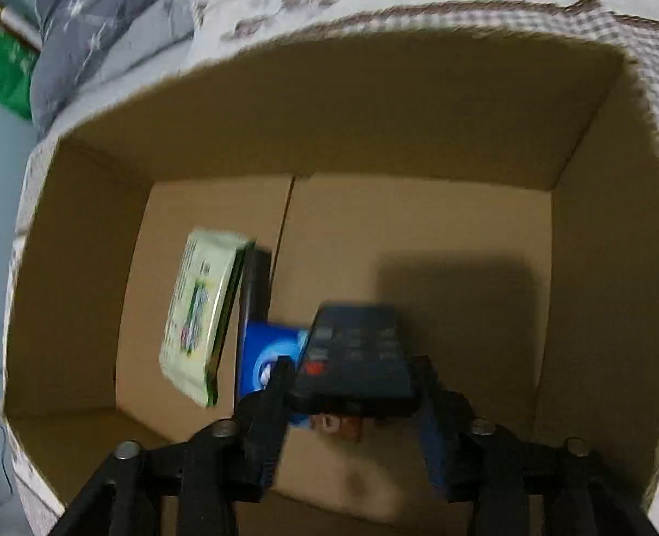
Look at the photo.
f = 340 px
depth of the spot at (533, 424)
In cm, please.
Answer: around 13.6cm
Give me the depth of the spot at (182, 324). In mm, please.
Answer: around 207mm
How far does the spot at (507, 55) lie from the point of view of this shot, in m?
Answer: around 0.082m
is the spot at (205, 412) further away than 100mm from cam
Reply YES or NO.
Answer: YES
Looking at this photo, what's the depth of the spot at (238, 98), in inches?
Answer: around 5.4in
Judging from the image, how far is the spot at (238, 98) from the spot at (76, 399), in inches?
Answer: around 10.3in
